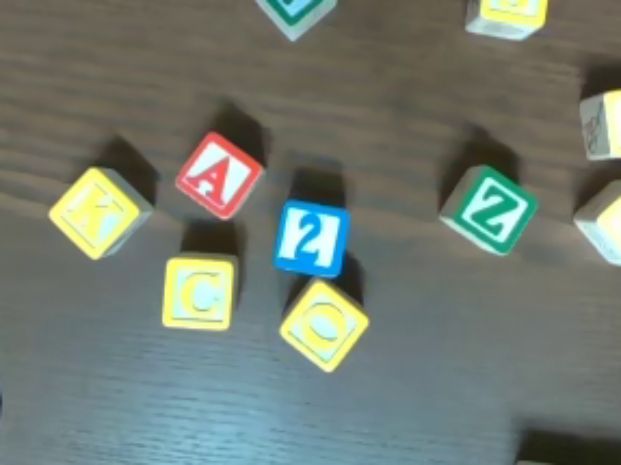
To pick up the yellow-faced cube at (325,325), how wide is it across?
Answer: 0.030 metres
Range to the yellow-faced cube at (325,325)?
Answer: 0.308 metres
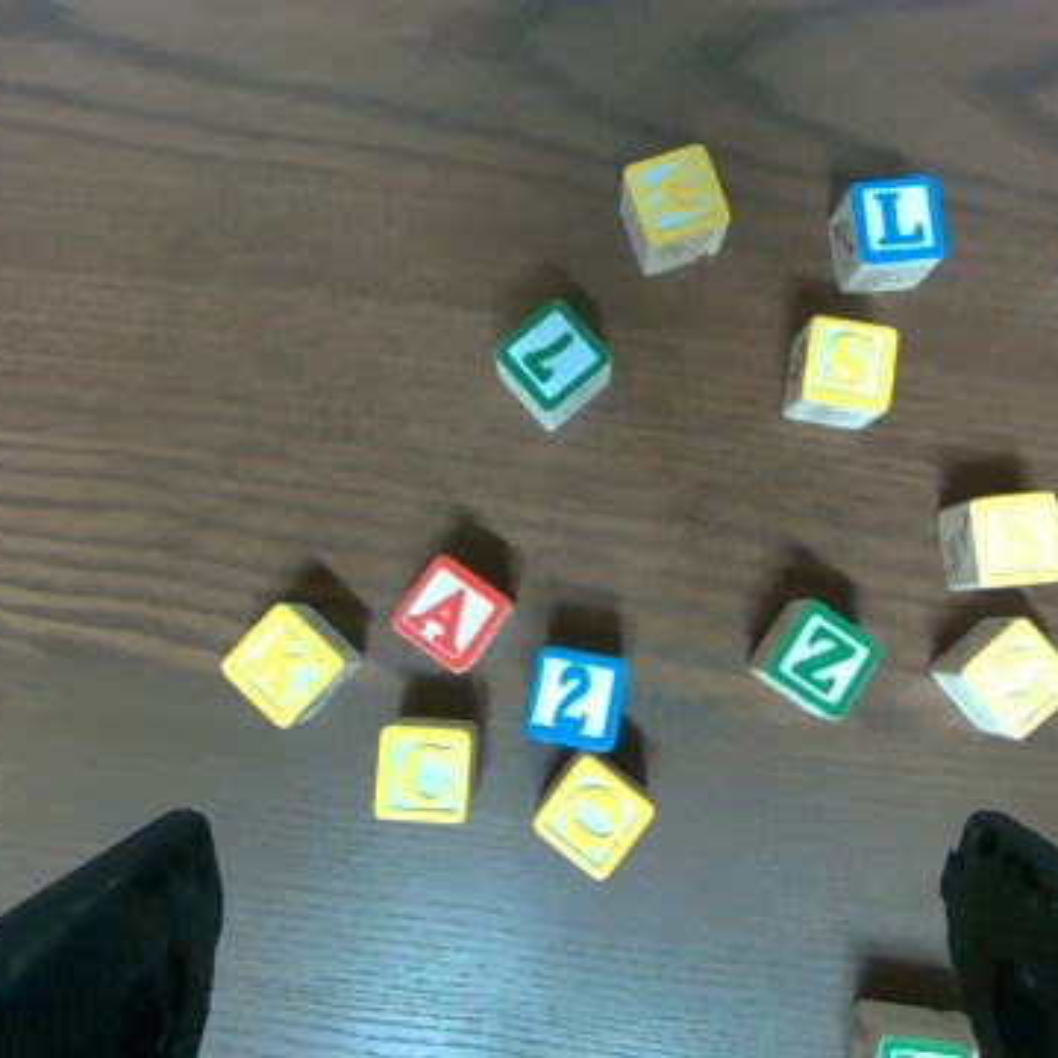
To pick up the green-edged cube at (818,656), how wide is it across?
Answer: 0.034 metres
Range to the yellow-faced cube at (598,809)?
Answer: 0.309 metres
